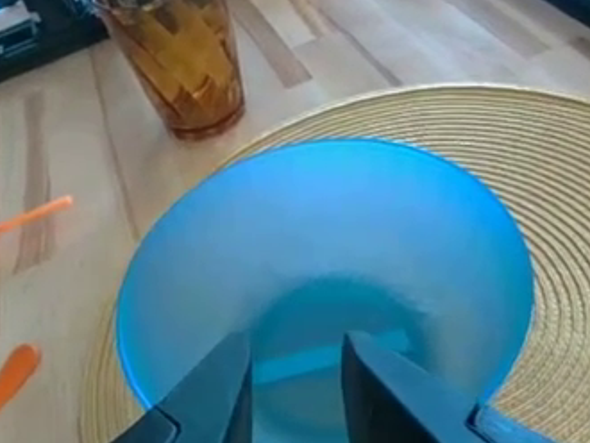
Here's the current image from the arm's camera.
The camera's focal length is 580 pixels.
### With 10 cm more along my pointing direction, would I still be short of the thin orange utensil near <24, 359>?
Yes.

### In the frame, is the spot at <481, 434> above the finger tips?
No.

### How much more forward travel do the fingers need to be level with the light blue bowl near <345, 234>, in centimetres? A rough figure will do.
21 cm.

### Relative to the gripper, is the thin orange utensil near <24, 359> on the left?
Yes.

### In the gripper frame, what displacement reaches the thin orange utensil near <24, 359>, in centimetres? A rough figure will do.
15 cm left, then 12 cm down, then 21 cm forward.

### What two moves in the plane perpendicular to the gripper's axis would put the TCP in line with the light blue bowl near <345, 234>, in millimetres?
38 mm right, then 39 mm down.

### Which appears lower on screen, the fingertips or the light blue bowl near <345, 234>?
The fingertips.

